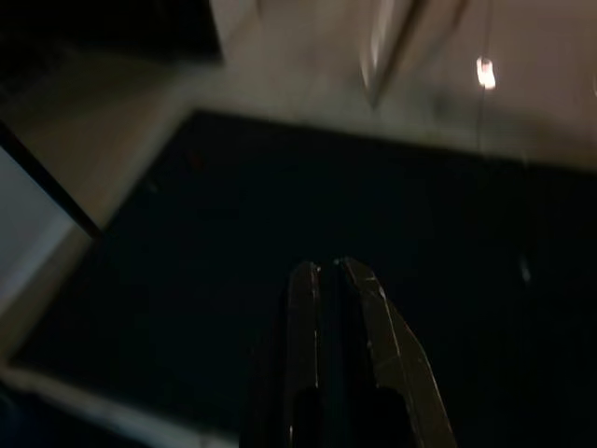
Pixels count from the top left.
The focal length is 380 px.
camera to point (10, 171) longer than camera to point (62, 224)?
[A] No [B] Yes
[A] No
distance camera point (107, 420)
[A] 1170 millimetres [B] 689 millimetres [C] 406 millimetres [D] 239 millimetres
[B] 689 millimetres
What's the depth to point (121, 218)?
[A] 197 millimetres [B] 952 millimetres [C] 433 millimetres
[B] 952 millimetres
